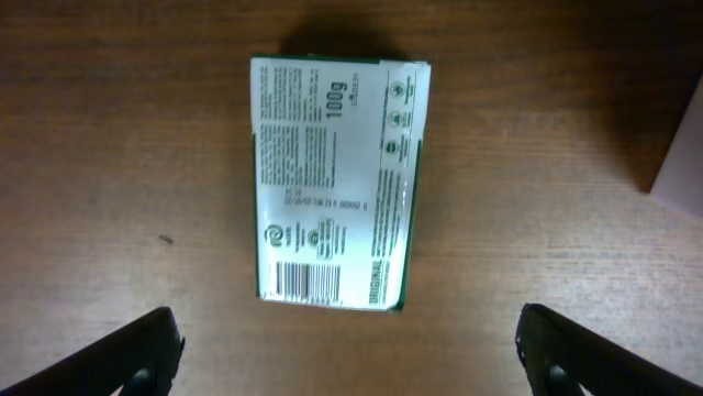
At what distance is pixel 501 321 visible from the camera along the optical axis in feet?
0.540

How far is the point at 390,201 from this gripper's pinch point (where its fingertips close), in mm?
43

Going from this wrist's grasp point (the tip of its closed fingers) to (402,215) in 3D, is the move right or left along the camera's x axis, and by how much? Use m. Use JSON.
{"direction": "right", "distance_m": 0.018}

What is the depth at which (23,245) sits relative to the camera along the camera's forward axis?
16.0 cm

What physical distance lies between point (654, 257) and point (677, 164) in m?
0.043

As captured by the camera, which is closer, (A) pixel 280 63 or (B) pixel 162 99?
(A) pixel 280 63

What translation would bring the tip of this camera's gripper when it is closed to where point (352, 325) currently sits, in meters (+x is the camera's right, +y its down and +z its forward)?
(0.000, 0.025, 0.072)

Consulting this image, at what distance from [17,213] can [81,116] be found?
0.057 m

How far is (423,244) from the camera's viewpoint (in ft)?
0.506

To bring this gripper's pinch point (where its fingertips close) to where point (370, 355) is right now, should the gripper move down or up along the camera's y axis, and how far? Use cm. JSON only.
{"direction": "down", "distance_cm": 4.2}

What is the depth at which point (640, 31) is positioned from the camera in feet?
0.419

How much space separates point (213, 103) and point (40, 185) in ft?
0.283

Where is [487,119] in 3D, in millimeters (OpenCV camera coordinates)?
(52, -31, 138)

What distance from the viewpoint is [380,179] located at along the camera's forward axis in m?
0.118

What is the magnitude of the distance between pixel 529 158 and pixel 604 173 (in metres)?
0.032

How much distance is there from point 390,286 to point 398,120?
59 millimetres

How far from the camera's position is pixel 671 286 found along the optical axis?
0.157 m

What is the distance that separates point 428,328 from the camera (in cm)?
16.7

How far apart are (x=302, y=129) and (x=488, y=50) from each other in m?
0.076

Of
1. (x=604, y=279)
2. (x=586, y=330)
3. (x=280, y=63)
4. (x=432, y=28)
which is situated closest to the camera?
(x=586, y=330)

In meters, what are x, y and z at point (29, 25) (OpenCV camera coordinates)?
(-0.122, -0.065, 0.133)

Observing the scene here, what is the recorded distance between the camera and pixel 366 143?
0.115m

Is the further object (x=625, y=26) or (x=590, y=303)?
(x=590, y=303)

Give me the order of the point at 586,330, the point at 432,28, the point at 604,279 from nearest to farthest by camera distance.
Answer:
the point at 586,330, the point at 432,28, the point at 604,279

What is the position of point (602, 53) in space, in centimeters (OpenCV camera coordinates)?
(9.2, -5.4, 13.0)

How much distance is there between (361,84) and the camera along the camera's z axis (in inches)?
4.31

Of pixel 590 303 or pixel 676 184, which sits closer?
pixel 676 184
